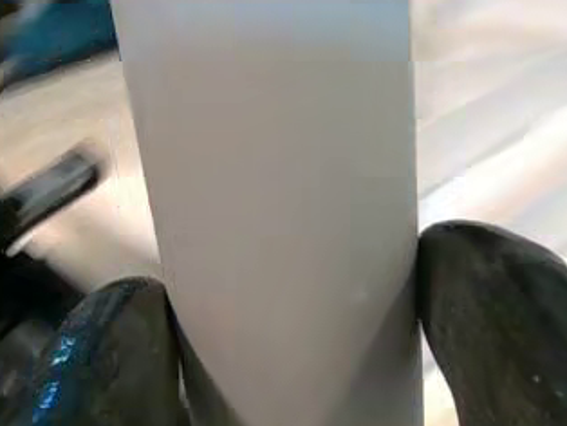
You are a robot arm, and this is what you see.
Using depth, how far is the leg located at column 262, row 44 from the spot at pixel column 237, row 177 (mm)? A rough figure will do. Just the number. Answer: 14
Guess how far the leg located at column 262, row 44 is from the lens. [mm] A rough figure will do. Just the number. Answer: 74
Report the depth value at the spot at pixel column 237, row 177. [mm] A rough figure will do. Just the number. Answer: 79
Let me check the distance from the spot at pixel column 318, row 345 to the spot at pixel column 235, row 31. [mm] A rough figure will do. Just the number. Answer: 35
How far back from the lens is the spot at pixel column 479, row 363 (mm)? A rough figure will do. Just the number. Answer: 82
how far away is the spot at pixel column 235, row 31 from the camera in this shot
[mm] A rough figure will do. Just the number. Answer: 74
